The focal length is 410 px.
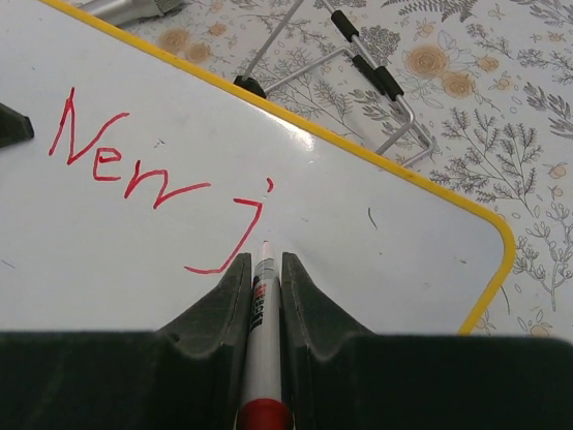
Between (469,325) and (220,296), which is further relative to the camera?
(469,325)

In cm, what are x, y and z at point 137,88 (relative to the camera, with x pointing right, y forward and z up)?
(-9.0, 23.9, 7.6)

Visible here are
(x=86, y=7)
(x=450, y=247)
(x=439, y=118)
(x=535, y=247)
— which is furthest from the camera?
(x=86, y=7)

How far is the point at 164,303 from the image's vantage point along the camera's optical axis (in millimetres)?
253

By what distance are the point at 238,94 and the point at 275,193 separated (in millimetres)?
62

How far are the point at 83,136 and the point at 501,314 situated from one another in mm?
328

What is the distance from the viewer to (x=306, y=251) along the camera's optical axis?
0.240 meters

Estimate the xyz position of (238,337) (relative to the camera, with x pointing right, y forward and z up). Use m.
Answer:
(-0.010, 0.082, -0.025)

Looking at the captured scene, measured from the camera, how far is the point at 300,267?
134 mm

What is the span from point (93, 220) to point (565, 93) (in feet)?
1.370

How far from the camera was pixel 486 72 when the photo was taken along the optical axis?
15.75 inches

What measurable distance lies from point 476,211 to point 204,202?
0.156 metres

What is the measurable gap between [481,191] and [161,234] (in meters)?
0.272

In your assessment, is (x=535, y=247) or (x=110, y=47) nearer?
(x=110, y=47)

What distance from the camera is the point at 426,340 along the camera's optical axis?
3.5 cm

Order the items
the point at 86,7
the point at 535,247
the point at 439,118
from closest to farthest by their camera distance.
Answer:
the point at 535,247 → the point at 439,118 → the point at 86,7

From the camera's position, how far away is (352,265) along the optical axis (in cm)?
23.7

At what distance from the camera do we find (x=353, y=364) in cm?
4.0

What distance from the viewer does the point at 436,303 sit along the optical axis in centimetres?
23.2

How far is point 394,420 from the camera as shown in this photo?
3.1 cm

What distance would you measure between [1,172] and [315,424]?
10.97 inches

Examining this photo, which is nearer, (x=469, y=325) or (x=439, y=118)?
(x=469, y=325)

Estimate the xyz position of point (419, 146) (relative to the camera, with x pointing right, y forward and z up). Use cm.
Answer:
(12.4, 38.2, 6.4)
